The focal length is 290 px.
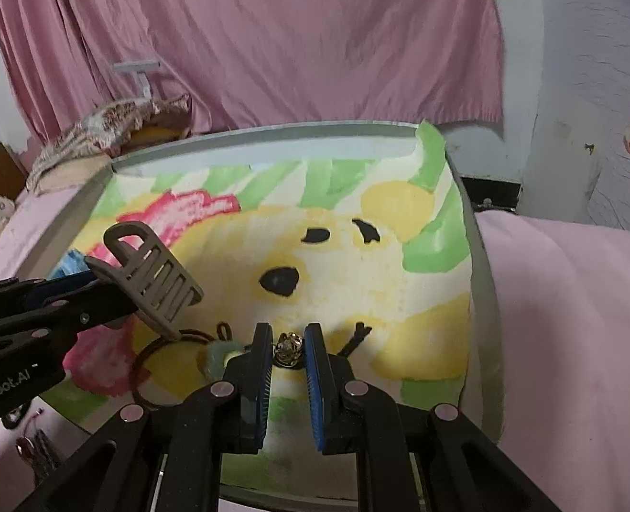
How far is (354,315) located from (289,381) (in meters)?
0.046

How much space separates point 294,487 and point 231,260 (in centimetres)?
13.6

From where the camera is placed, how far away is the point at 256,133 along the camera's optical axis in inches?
9.77

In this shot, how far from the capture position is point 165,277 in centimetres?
13.8

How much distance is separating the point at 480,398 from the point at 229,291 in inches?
5.52

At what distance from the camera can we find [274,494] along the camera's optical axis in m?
0.087

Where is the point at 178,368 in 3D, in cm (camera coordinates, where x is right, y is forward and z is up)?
(-7.0, 13.3, -5.9)

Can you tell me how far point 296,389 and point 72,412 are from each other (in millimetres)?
118

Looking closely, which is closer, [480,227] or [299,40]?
[480,227]

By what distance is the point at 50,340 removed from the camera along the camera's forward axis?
0.206ft

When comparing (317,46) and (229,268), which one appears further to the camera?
(317,46)

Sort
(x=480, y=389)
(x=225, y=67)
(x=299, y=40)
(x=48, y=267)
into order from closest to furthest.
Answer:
(x=480, y=389), (x=48, y=267), (x=299, y=40), (x=225, y=67)

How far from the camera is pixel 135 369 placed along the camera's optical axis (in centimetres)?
13.3

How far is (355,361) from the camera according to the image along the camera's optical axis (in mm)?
129

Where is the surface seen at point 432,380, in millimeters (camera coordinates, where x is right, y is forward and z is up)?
(53, 114, -54)

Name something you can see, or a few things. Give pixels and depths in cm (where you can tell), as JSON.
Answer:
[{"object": "small gold trinket", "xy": [288, 346], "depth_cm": 12.8}, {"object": "black hairpin", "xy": [356, 337], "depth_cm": 13.7}, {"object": "dark hair tie", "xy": [147, 352]}, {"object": "fuzzy green-yellow bobble", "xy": [215, 356], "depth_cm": 11.6}, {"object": "pink bedsheet", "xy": [555, 332]}]

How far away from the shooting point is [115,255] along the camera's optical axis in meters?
0.126

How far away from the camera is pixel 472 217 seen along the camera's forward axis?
5.46 inches
